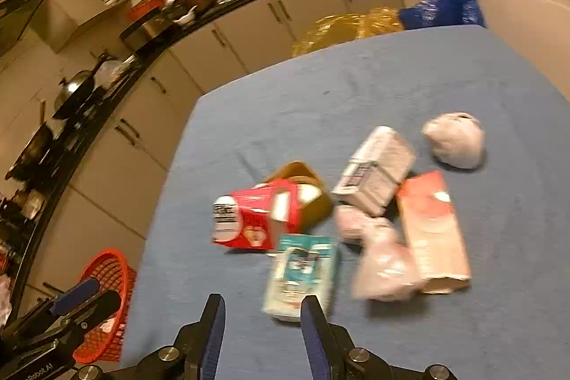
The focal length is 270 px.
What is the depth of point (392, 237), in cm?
20.0
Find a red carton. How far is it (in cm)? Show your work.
Position in the image: (255, 214)
Edge pixels: (256, 187), (256, 250)
Size in the image = 250 - 187 = 63 px
Actual size ≈ 6.3 cm
Distance = focal length * actual size / size in the image = 270 * 6.3 / 63 = 27.0 cm
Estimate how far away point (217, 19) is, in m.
1.21
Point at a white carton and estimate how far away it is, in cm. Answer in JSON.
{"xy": [375, 170], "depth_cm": 21.8}
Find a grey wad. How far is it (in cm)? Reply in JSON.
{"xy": [455, 138], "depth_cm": 20.3}
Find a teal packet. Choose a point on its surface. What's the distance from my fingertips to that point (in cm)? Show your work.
Where the fingertips would meet: pixel (263, 305), depth ≈ 12.9 cm
Teal packet: pixel (301, 276), depth ≈ 23.2 cm
Ahead = object depth - fingertip depth = 23.2 - 12.9 = 10.3 cm
Right of the fingertips ≈ 3.4 cm
Down from the fingertips ≈ 0.4 cm
Straight-line distance = sqrt(ahead^2 + right^2 + down^2) = sqrt(10.3^2 + 3.4^2 + 0.4^2) = 10.9 cm
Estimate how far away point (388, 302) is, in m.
0.20
